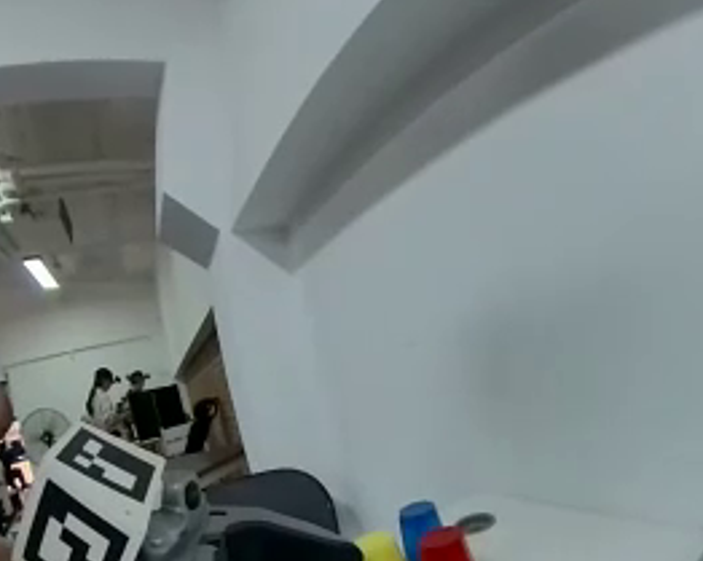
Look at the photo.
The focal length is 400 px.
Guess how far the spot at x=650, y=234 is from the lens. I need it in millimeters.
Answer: 356
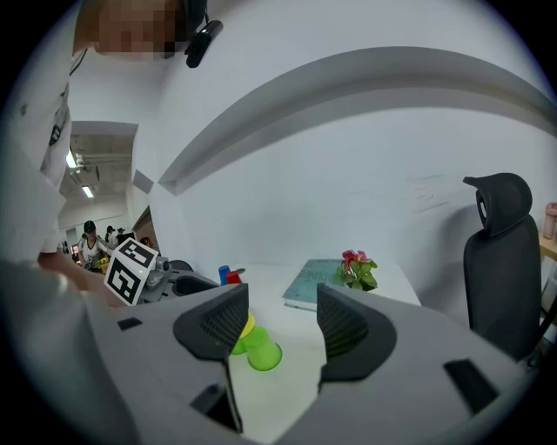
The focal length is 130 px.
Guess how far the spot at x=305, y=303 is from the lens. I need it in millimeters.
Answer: 316
